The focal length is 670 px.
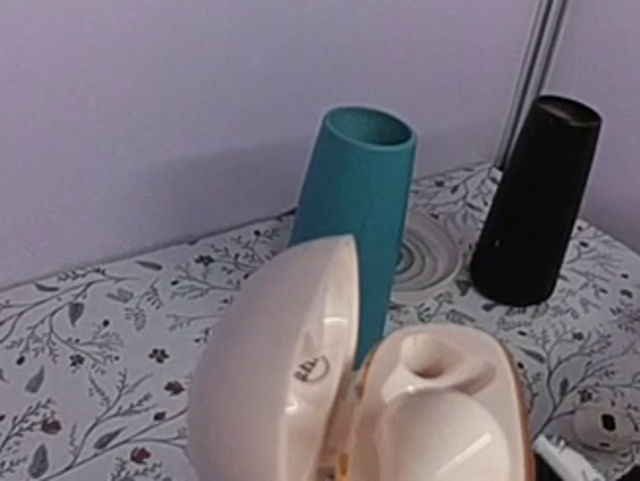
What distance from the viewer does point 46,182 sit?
1.874 ft

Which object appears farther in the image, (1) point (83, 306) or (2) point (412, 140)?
(1) point (83, 306)

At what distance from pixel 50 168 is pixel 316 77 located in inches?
11.57

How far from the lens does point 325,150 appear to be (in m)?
0.476

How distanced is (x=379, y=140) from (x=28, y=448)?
355mm

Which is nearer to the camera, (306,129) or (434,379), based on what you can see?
(434,379)

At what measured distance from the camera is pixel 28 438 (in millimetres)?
463

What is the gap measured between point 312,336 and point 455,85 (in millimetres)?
826

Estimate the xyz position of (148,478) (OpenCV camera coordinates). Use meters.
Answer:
(-0.126, 0.169, 0.455)

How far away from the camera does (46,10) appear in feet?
1.610

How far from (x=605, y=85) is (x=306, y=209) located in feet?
1.853

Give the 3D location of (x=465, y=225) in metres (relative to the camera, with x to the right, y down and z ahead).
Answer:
(0.180, -0.018, 0.816)

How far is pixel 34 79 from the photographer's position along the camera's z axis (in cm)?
51.7

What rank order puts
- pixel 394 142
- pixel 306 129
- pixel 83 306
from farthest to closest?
1. pixel 306 129
2. pixel 83 306
3. pixel 394 142

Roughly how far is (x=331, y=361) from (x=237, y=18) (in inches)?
22.65

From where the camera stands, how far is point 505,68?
89.9 centimetres

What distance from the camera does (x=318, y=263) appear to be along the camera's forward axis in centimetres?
8.4

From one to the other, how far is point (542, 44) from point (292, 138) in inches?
16.56

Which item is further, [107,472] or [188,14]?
[188,14]

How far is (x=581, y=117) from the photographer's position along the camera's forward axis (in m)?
0.605

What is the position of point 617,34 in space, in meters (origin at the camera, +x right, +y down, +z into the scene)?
(0.399, -0.279, 0.817)

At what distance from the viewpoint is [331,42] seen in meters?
0.690

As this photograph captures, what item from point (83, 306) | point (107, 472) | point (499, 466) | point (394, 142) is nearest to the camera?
point (499, 466)
